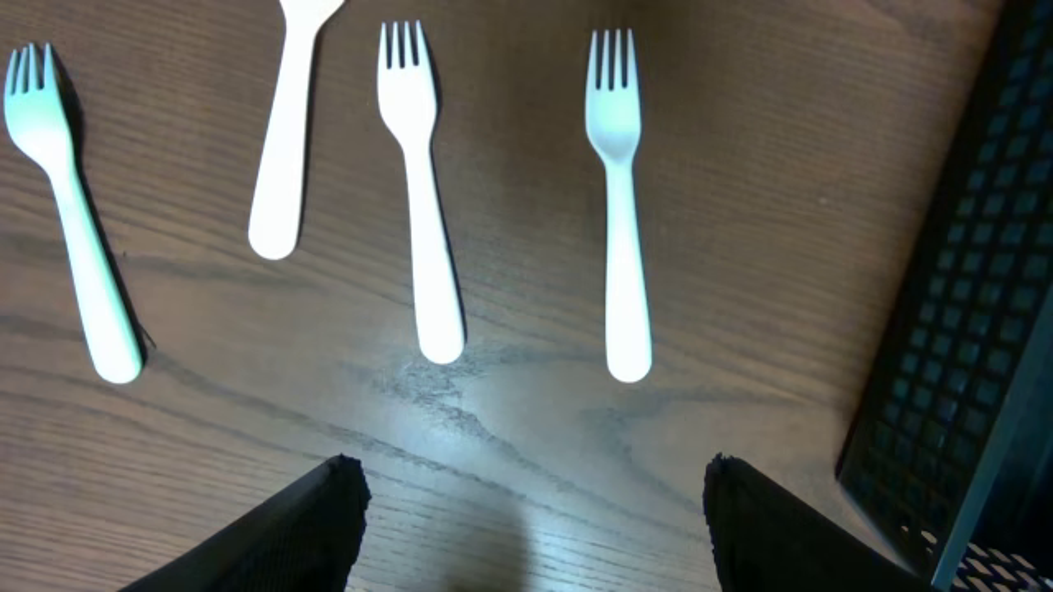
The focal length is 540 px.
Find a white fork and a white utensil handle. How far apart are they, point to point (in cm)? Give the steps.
White fork: pixel (35, 115), depth: about 23.6 cm
White utensil handle: pixel (627, 293), depth: about 25.9 cm
Gap across the image: about 27.9 cm
Depth gap = 25.9 - 23.6 = 2.3 cm
Distance = sqrt(gap across the image^2 + depth gap^2) = sqrt(27.9^2 + 2.3^2) = 28.0 cm
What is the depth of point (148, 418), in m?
0.267
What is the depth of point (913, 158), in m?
0.253
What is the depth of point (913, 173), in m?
0.254
